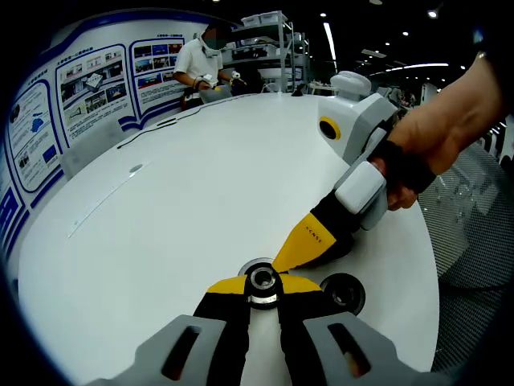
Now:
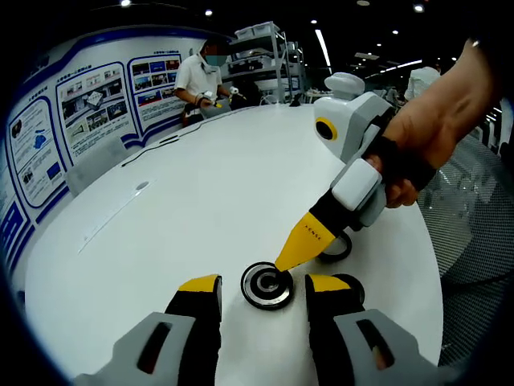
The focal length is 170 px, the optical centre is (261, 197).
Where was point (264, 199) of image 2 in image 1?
[262, 189]
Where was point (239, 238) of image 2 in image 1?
[234, 228]
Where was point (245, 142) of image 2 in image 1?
[244, 129]
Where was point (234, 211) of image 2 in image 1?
[229, 200]
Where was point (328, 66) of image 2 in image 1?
[334, 60]
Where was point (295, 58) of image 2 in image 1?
[300, 49]
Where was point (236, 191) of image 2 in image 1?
[233, 178]
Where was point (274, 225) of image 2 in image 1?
[271, 217]
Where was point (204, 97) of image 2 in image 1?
[203, 80]
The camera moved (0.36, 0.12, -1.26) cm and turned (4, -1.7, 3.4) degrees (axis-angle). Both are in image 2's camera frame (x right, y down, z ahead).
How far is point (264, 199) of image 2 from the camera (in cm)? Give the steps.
Same point in image 1: (262, 189)
Lens distortion: small
Corrected for the turn = (262, 189) rotated by (-4, 1.7, -3.4) degrees = (267, 201)
Shift in x = 267 − 264 = 3 px, too small to triangulate
Estimated depth ≈ 26.3 cm
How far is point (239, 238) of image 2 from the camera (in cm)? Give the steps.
Same point in image 1: (234, 228)
Lens distortion: small
Corrected for the turn = (234, 228) rotated by (-4, 1.7, -3.4) degrees = (241, 242)
Shift in y = 242 − 238 = 4 px, too small to triangulate
Estimated depth ≈ 20.5 cm
